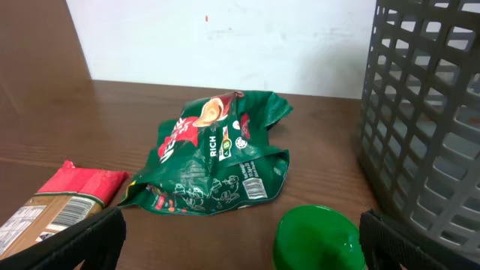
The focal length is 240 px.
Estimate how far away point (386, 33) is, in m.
0.26
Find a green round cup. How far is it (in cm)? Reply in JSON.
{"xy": [317, 244], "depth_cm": 18.1}
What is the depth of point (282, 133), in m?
0.46
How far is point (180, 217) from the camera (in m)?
0.30
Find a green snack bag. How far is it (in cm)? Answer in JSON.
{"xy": [214, 172], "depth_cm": 27.2}
